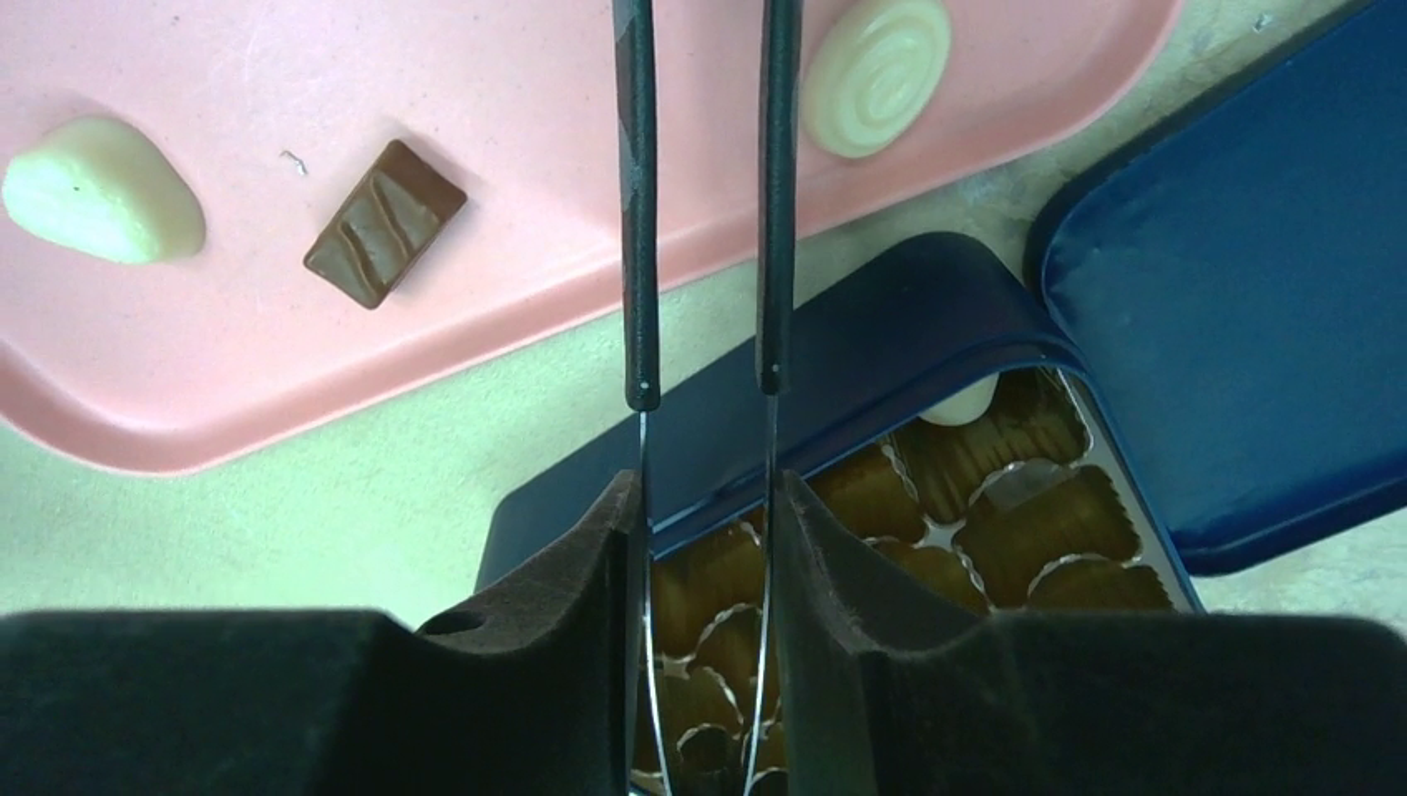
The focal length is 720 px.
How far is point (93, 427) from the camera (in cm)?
20.1
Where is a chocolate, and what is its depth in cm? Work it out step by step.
Pixel: (402, 203)
Edge pixels: (339, 286), (430, 168)
Apparent span = sqrt((430 - 339)^2 + (286 - 168)^2) = 149 px
True span ≈ 3.5 cm
Distance = focal length * true span / apparent span = 720 * 3.5 / 149 = 16.9 cm
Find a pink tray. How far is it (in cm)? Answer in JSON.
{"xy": [173, 364], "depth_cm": 19.5}
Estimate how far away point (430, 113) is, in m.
0.162
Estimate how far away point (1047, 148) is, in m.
0.180
